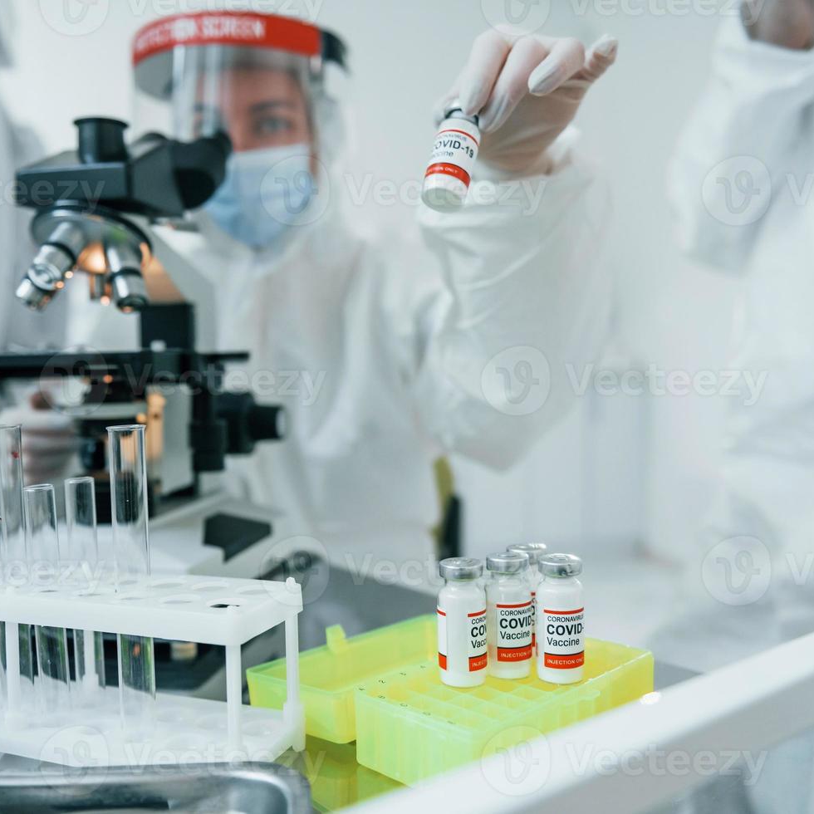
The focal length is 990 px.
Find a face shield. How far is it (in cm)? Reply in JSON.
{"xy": [244, 106], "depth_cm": 82.2}
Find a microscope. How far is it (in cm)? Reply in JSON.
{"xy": [163, 362], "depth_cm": 56.4}
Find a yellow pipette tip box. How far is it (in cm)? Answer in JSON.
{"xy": [438, 713], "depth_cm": 38.8}
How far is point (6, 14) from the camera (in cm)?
81.4
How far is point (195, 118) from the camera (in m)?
0.806
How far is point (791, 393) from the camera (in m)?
0.687
